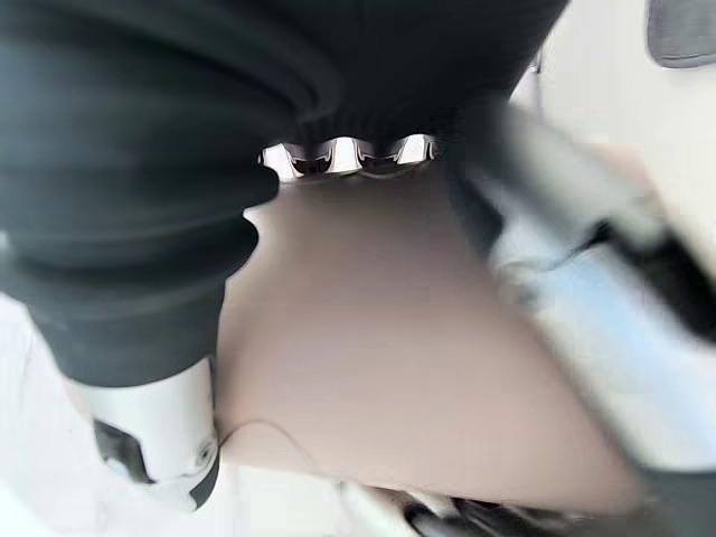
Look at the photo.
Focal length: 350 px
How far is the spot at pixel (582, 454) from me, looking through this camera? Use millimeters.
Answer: 80
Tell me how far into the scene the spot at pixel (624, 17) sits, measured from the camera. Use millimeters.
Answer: 359
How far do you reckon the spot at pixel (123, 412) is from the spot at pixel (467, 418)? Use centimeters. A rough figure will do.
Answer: 7
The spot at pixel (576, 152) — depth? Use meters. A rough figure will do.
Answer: 0.06
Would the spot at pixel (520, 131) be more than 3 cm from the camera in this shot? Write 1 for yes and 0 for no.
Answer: 1
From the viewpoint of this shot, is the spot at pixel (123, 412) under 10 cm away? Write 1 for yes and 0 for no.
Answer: 1
